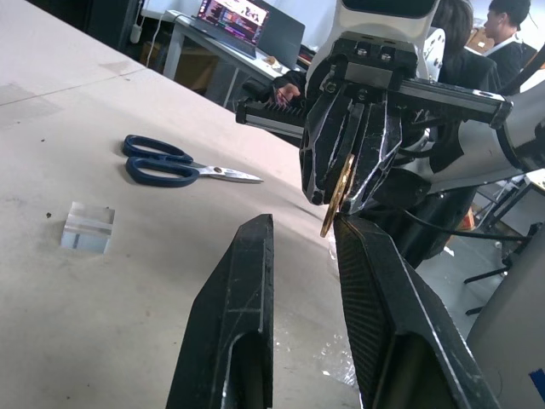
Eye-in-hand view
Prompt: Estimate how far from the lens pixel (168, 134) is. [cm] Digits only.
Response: 42.7

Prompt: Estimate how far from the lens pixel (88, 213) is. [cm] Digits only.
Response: 23.8

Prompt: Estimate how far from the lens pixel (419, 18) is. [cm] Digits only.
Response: 14.7

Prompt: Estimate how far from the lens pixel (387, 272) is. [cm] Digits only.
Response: 6.7

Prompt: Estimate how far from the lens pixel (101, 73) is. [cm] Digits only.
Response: 48.6

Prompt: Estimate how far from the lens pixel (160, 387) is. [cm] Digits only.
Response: 18.3

